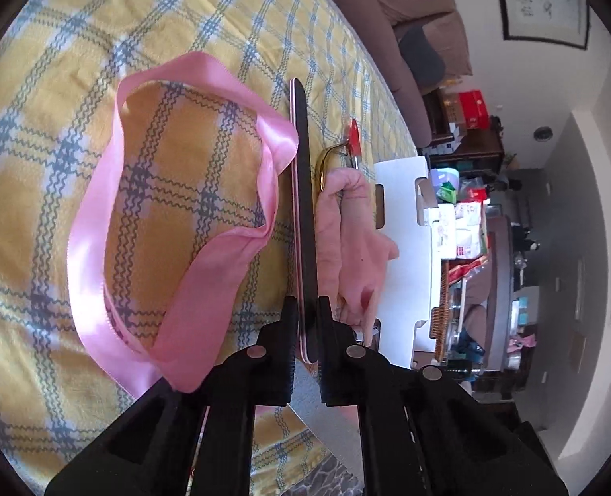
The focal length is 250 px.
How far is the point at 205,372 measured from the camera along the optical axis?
0.243 feet

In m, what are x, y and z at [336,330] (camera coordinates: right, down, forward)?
(0.012, 0.033, 0.093)

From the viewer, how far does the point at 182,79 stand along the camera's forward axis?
74 millimetres

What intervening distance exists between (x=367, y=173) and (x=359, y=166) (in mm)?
26

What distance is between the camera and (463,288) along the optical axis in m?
0.599

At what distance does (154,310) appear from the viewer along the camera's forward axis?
7.1 centimetres

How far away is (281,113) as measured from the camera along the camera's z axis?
0.418ft

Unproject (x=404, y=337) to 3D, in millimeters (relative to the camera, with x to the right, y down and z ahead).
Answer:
(96, 88, 215)

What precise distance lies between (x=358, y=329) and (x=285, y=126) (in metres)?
0.141

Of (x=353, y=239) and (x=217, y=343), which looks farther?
(x=353, y=239)

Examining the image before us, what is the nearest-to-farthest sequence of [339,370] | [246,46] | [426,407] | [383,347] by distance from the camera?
[426,407]
[339,370]
[246,46]
[383,347]

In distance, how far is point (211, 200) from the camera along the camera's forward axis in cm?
9.1

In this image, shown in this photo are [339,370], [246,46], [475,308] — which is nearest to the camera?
[339,370]

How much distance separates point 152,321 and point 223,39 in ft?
0.442

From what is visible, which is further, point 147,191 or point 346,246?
point 346,246

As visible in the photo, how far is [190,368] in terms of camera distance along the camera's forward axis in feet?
0.233

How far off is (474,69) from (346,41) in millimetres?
2085

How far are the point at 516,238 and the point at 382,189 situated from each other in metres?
2.342

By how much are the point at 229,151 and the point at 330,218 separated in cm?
8.1

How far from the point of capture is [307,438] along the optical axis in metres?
0.140

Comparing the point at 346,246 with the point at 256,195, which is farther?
the point at 346,246

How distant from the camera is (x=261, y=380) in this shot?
70mm

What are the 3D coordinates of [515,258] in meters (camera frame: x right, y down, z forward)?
(1.937, 0.113, 1.656)
